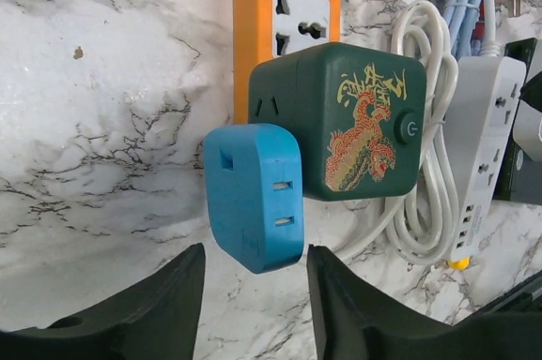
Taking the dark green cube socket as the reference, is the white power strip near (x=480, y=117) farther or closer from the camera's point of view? Farther
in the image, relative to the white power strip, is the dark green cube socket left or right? Left
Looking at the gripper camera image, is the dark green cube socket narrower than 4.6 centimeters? No
